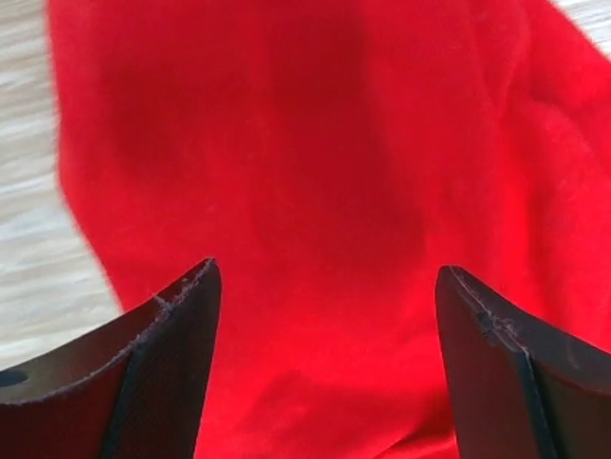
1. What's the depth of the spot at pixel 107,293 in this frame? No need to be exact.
20cm
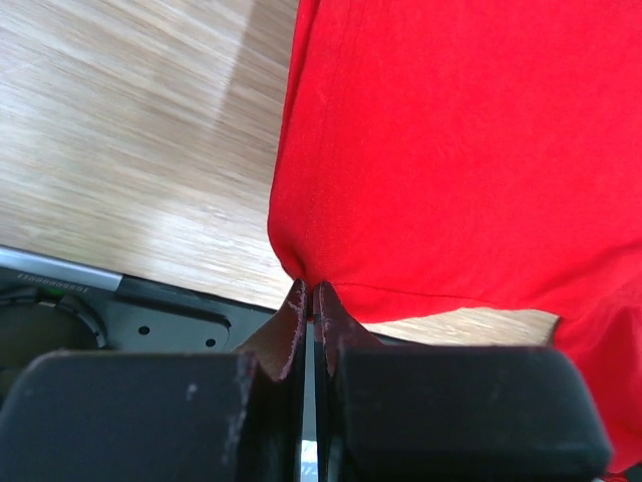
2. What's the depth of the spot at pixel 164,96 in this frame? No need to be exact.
19cm
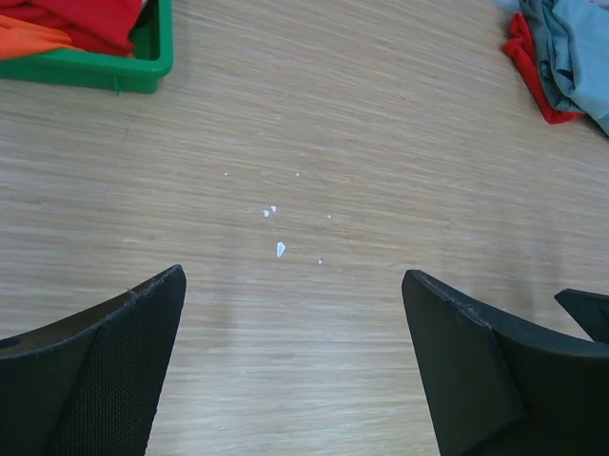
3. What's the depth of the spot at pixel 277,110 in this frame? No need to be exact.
44cm
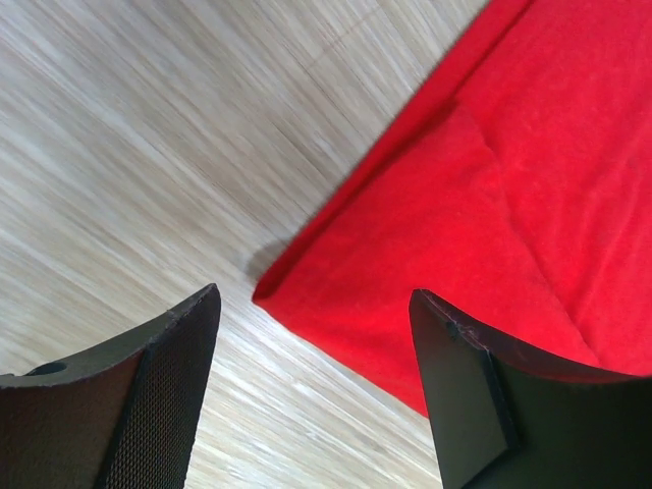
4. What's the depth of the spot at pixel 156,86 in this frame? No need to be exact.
15cm
